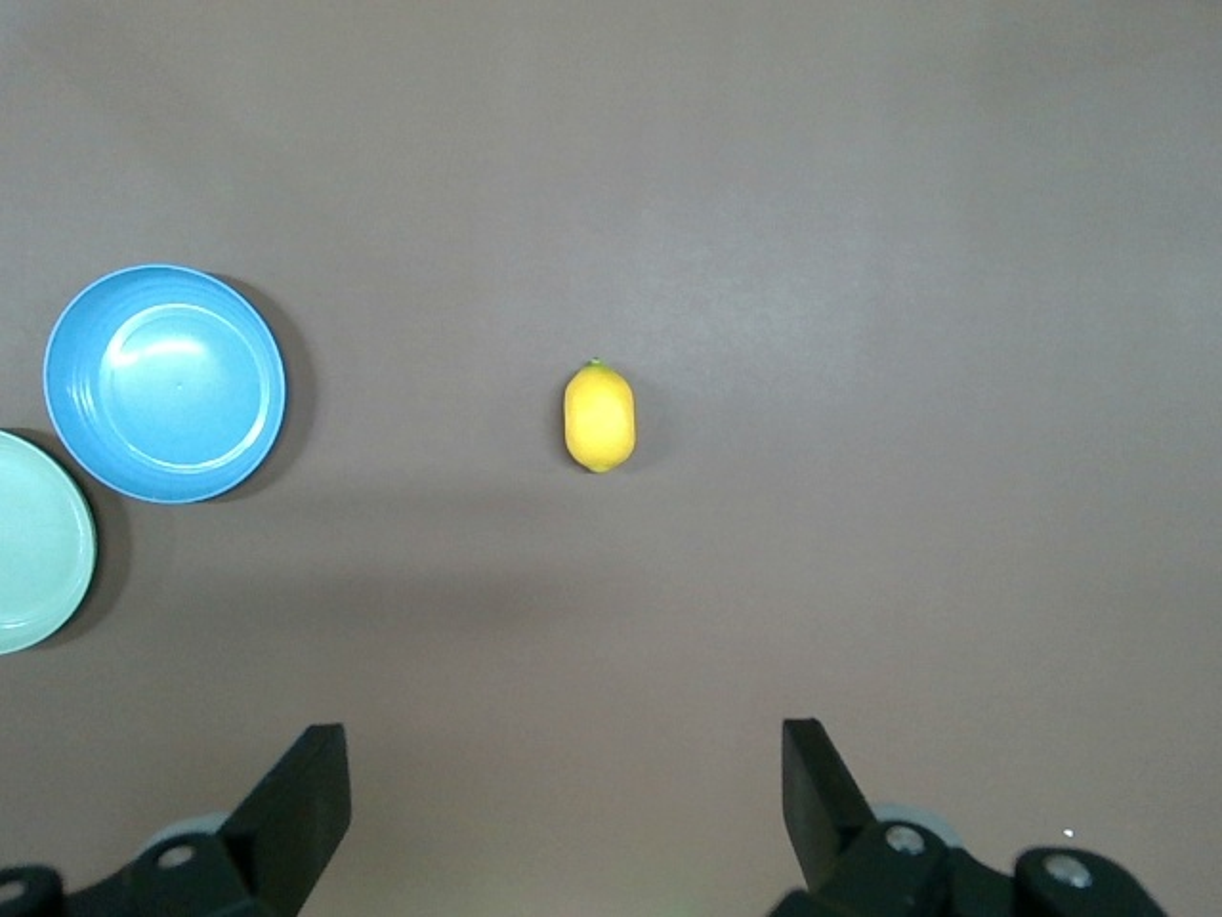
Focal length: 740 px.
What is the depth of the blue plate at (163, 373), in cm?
60.2
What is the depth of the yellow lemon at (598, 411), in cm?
60.7
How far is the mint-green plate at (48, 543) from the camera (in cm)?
64.5
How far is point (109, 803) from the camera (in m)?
0.669
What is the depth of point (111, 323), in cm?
61.2
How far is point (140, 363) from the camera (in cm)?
62.0
